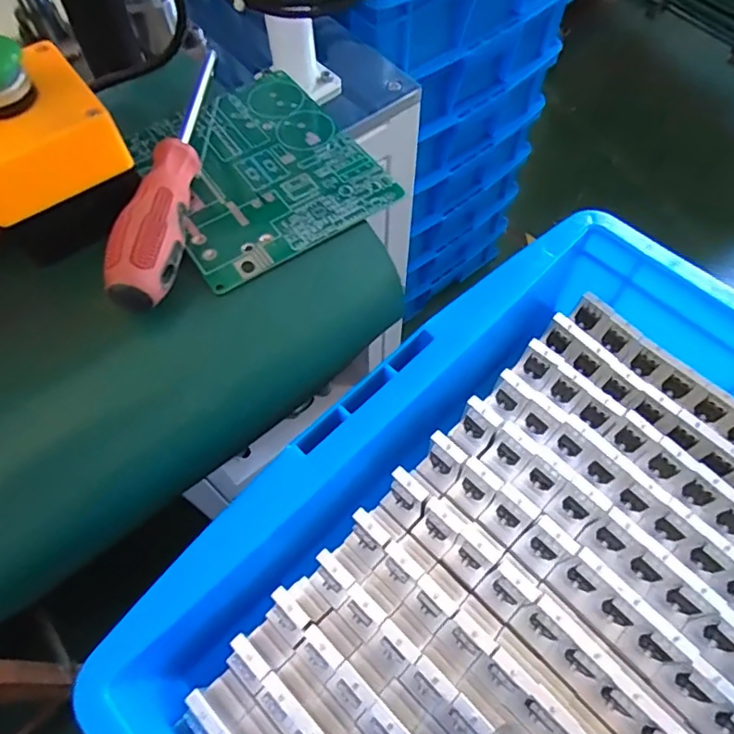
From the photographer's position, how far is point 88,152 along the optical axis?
267mm

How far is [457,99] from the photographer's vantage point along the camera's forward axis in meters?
0.86

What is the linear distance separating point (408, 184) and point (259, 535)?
0.44 meters

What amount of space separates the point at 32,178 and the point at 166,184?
6.0cm

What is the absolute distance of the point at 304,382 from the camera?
339 mm

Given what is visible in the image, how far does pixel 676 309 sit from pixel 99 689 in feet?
1.32

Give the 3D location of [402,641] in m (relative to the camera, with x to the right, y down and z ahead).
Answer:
(0.019, 0.149, 0.301)

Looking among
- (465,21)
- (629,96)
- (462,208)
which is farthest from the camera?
(629,96)

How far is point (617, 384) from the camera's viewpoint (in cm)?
37.6

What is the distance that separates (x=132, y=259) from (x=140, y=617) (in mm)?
174

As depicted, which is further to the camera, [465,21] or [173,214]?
[465,21]

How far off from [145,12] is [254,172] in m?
0.31

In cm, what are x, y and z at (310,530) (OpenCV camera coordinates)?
(-3.5, 10.2, 34.6)

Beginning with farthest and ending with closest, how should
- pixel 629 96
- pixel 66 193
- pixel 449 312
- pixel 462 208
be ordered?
1. pixel 629 96
2. pixel 462 208
3. pixel 449 312
4. pixel 66 193

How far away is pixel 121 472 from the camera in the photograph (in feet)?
0.96

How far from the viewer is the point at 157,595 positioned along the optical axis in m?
0.28

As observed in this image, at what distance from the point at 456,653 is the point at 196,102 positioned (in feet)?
1.23

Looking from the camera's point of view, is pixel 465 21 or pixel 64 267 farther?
pixel 465 21

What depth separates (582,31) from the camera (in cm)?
193.8

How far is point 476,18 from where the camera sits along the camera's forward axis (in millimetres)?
756

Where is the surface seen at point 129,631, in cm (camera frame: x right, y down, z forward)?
(-11.5, 12.8, 26.9)

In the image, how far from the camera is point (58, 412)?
282 millimetres

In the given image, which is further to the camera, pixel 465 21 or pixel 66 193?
pixel 465 21
